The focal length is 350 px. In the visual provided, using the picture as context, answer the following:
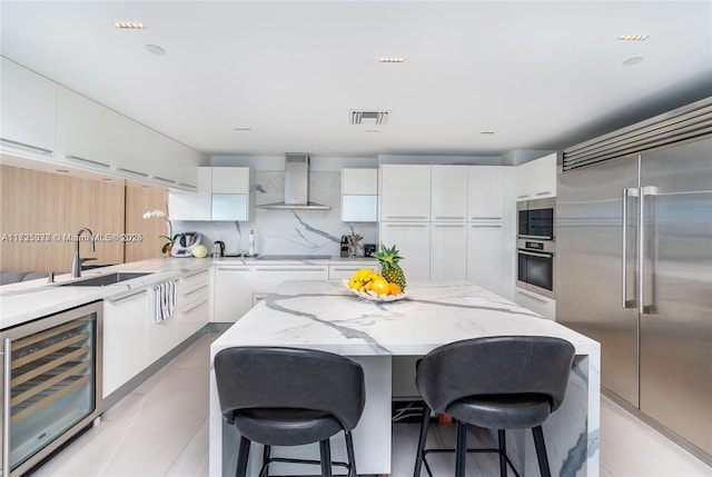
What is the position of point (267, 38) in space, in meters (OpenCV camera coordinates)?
(-0.45, -1.02, 1.78)

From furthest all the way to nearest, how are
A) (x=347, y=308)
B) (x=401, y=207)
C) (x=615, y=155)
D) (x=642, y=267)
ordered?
1. (x=401, y=207)
2. (x=615, y=155)
3. (x=642, y=267)
4. (x=347, y=308)

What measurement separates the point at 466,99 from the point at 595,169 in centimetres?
121

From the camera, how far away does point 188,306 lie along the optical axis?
3678mm

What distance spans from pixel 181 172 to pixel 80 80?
1.82 meters

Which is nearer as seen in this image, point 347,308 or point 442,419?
point 347,308

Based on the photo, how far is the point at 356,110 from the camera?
2.87 metres

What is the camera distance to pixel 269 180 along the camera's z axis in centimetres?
490

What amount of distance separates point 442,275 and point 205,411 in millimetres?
2976

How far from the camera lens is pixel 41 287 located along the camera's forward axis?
2.29m

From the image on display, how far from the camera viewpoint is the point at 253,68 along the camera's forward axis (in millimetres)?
2129

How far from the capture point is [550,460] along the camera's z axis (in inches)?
61.6

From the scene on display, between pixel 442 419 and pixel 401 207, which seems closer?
pixel 442 419

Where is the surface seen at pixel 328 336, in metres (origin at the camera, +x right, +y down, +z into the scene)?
(-0.11, 0.39, 1.38)

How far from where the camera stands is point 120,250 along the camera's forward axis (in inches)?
194

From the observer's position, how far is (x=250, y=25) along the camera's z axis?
65.5 inches

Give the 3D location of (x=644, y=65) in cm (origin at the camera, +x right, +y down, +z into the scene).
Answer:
(168, -101, 204)

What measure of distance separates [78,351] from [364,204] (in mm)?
3246

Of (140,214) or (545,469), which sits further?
(140,214)

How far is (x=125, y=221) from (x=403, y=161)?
3968mm

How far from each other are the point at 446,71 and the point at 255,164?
3.37m

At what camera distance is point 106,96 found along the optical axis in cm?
258

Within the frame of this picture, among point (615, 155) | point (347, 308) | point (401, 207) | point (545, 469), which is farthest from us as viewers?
point (401, 207)
